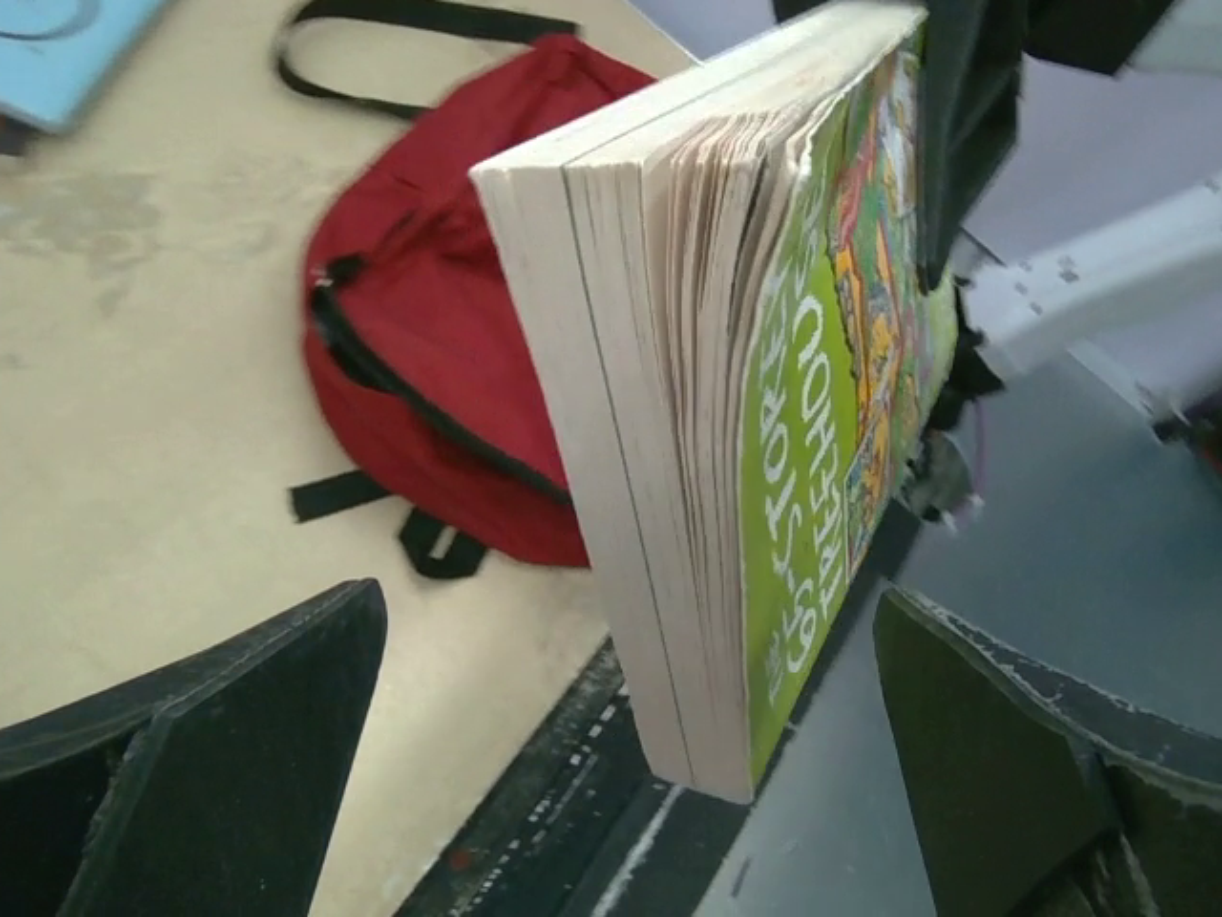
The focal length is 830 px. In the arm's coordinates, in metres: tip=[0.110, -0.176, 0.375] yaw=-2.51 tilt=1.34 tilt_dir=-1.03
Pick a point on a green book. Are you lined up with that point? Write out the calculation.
Green book: pixel (739, 335)
Where the gripper would land if lowered vertically: (628, 598)
Gap right in the image ≈ 0.001 m
Gap up in the image ≈ 0.024 m
Image right, in the arm's axes = (cos(yaw), sin(yaw)) = (cos(-2.51), sin(-2.51)) = (-0.807, -0.590)
Image up, in the arm's axes = (-sin(yaw), cos(yaw)) = (0.590, -0.807)
Move = gap right * image right + gap up * image up = 0.001 * (-0.807, -0.590) + 0.024 * (0.590, -0.807) = (0.013, -0.020) m
New position = tip + move = (0.110, -0.176) + (0.013, -0.020) = (0.123, -0.196) m
Length of the move = sqrt(0.013^2 + (-0.020)^2) = 0.024 m
Lined up (within 0.02 m)? 0.024 >= 0.02, so no
